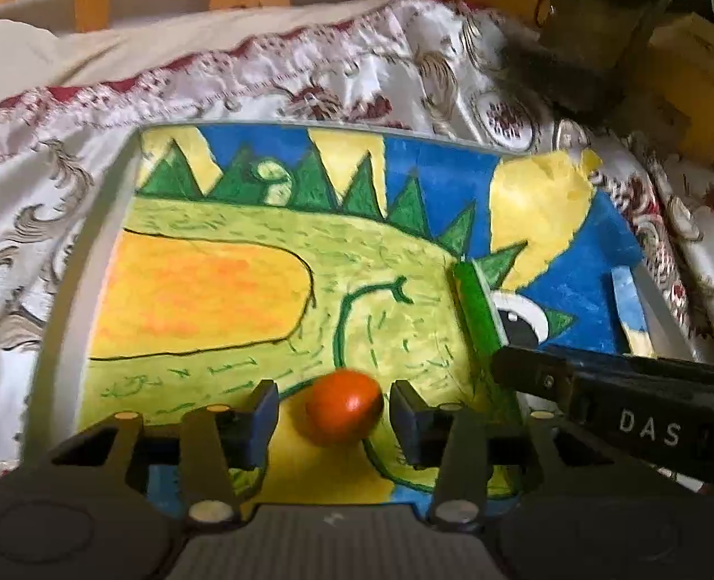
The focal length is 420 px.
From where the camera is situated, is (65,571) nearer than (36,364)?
Yes

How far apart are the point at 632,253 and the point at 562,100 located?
0.555 ft

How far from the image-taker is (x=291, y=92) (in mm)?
385

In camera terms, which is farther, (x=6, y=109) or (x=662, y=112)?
(x=662, y=112)

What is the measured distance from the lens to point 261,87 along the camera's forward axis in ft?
1.270

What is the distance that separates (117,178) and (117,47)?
10.93 inches

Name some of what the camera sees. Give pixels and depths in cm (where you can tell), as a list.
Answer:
- grey tray (65, 303): 16.1 cm
- packet (475, 309): 22.3 cm
- orange-red egg-shaped snack (343, 407)

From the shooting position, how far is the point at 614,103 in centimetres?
35.1

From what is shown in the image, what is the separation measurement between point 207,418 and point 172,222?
0.569 ft

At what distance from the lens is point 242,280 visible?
0.715 ft

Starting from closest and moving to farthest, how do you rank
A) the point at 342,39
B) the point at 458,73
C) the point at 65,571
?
the point at 65,571 → the point at 458,73 → the point at 342,39

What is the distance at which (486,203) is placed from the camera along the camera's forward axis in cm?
30.4

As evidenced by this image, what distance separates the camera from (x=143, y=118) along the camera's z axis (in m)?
0.345

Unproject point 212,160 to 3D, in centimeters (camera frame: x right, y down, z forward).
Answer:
(-9.6, -8.7, 25.9)

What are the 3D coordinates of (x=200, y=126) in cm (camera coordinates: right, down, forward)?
(-10.4, -11.1, 25.3)

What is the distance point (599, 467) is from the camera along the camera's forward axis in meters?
0.065

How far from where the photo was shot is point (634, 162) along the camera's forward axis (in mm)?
313

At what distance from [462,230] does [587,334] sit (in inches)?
4.35
